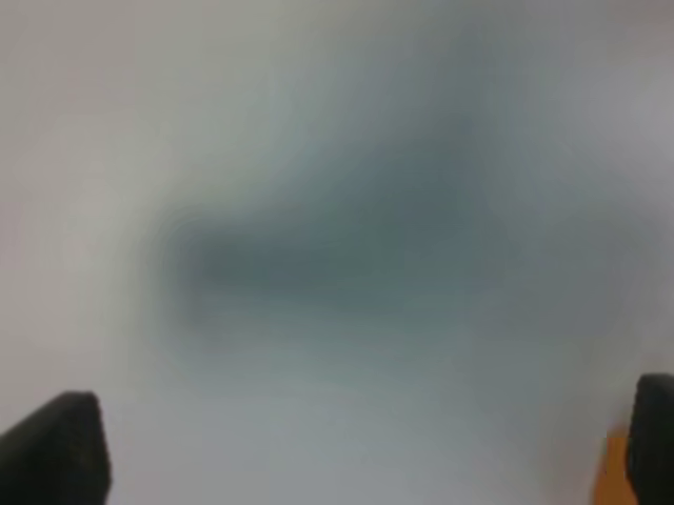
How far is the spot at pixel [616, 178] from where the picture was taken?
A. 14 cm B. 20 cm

B.

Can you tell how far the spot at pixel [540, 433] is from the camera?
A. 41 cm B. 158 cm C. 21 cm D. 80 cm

C.

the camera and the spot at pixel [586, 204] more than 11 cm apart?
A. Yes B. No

A.

